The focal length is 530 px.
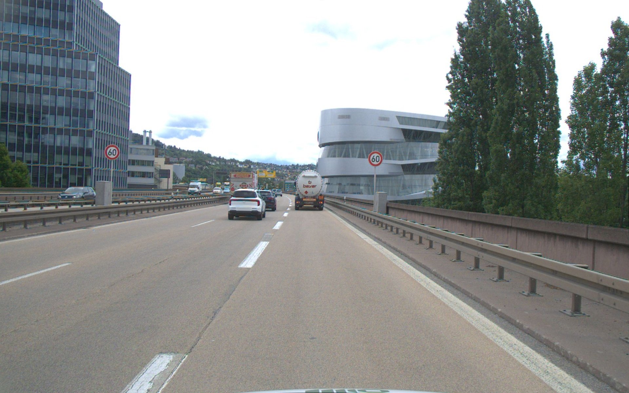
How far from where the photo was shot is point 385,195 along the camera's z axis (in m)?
28.0

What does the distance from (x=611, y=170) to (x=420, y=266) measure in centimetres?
1921

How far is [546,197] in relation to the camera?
36077 mm

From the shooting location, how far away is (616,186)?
2591 cm

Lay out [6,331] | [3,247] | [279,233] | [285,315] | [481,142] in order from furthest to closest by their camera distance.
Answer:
1. [481,142]
2. [279,233]
3. [3,247]
4. [285,315]
5. [6,331]

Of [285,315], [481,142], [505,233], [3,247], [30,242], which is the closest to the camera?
[285,315]

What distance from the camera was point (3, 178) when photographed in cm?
5892

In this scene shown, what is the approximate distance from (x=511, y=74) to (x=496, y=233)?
1084 inches

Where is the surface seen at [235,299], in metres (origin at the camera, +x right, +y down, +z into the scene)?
(-1.24, 1.48, 7.75)

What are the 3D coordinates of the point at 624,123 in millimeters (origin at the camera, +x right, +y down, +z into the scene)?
(15043, -3279, 26077)

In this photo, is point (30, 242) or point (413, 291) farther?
point (30, 242)

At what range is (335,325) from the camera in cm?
632

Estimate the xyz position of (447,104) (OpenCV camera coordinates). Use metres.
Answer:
(11.84, -7.82, 48.93)

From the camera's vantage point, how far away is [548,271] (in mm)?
6983

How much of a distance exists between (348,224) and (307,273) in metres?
16.9

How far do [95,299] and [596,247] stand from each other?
756 cm

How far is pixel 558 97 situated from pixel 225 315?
35.0 metres

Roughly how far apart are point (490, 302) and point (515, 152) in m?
31.4

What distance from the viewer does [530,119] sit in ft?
116

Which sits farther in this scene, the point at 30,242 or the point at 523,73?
the point at 523,73

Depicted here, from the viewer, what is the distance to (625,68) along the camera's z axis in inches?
1025

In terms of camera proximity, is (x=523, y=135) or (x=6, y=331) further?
(x=523, y=135)

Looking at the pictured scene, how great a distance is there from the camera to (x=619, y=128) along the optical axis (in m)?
26.6
